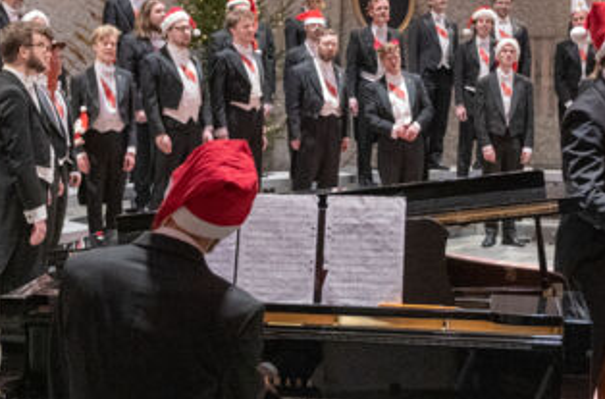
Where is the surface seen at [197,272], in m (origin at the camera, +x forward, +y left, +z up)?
(2.18, 0.20, -0.14)

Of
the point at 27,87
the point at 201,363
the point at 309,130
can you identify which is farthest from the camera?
the point at 309,130

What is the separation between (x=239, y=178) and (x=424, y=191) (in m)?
1.41

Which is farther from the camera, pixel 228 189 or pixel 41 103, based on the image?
pixel 41 103

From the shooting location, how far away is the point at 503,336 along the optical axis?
2784 millimetres

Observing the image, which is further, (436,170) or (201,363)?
(436,170)

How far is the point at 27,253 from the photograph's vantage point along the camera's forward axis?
5.60 meters

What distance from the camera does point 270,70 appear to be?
10263 millimetres

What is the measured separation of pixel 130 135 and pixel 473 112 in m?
3.12

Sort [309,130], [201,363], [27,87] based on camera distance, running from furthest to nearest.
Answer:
[309,130], [27,87], [201,363]

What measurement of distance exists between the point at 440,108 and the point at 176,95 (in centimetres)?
356

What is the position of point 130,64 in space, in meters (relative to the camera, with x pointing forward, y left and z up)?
(9.64, 1.47, 1.15)

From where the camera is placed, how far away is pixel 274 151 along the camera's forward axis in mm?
14286

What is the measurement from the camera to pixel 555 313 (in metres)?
2.97

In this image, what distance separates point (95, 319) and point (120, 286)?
0.26 ft

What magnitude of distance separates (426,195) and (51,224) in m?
3.06

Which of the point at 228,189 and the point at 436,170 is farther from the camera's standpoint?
the point at 436,170

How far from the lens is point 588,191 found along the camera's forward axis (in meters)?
3.79

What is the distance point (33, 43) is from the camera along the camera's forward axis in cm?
541

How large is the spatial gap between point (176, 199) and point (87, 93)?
6188 millimetres

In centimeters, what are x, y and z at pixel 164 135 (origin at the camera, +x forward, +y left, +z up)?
(885, 108, 50)

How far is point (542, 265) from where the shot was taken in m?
3.39

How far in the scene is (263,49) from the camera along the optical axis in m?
10.5
